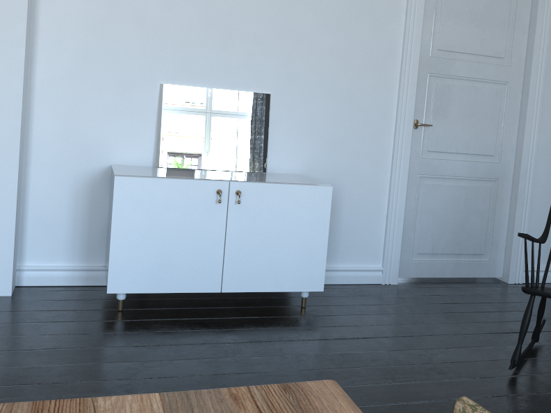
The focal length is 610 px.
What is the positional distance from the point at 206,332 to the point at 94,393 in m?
0.80

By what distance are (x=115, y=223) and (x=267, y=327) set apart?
0.95 m

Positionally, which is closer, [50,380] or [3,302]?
[50,380]

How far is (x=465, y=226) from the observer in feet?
14.8

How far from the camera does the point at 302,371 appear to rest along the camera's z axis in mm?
2753

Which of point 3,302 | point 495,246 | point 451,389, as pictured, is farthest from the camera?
point 495,246

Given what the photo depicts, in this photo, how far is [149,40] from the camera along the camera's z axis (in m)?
3.60

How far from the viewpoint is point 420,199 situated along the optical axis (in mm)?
4363

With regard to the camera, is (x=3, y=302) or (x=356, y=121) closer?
(x=3, y=302)

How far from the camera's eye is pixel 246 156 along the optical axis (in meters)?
3.84

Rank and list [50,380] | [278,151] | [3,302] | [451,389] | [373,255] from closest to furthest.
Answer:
[50,380], [451,389], [3,302], [278,151], [373,255]

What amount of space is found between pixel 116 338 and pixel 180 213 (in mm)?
699

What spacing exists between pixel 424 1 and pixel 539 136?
1348 millimetres

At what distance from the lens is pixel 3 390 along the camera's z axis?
93.5 inches

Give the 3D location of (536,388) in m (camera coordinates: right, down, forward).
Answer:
(1.16, 0.80, 2.78)

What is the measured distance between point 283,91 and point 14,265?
1.89m

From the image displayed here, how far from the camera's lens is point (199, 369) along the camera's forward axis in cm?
269

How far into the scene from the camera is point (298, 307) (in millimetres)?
3632

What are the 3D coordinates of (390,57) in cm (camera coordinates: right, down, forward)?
(78, -101, 406)

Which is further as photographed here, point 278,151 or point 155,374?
point 278,151

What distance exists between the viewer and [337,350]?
9.93 ft

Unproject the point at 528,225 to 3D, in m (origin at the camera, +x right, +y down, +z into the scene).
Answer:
(1.89, 0.14, 4.56)

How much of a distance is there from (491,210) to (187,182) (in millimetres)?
2456
